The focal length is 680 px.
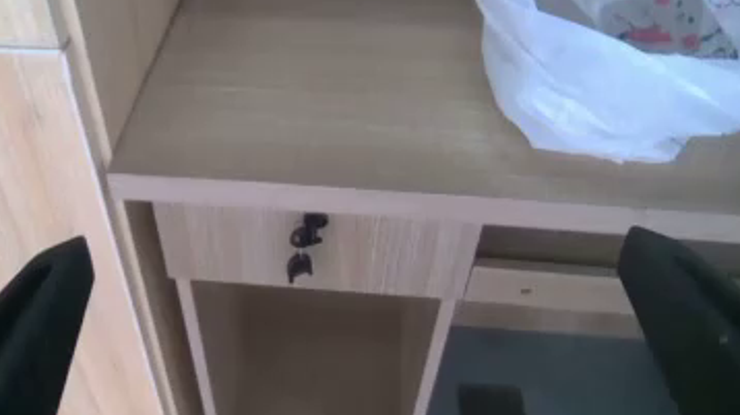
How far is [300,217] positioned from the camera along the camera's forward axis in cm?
54.1

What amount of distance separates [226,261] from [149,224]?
82 mm

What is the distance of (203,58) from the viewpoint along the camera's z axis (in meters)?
0.622

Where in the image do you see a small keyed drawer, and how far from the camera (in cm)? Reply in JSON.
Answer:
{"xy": [300, 246], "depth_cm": 54.5}

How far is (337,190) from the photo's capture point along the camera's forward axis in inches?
20.32

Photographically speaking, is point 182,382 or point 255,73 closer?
point 255,73

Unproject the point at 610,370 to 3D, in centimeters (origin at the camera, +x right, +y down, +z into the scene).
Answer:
(39.0, 27.1, 114.5)

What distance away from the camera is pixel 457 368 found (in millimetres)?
1117

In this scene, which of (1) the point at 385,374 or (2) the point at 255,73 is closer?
(2) the point at 255,73

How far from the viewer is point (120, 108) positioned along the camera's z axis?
535 mm

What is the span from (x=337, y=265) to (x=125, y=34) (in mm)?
255

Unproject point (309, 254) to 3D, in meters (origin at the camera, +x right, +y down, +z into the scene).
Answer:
(-0.053, 0.041, 0.575)

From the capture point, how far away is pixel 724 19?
0.647 meters

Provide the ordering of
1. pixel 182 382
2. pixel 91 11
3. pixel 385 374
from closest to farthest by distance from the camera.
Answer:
pixel 91 11, pixel 182 382, pixel 385 374

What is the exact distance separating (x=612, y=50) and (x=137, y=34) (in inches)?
14.43

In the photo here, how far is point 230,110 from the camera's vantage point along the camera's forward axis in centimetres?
57.1

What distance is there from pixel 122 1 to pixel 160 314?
0.968 feet

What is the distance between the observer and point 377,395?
0.957 m
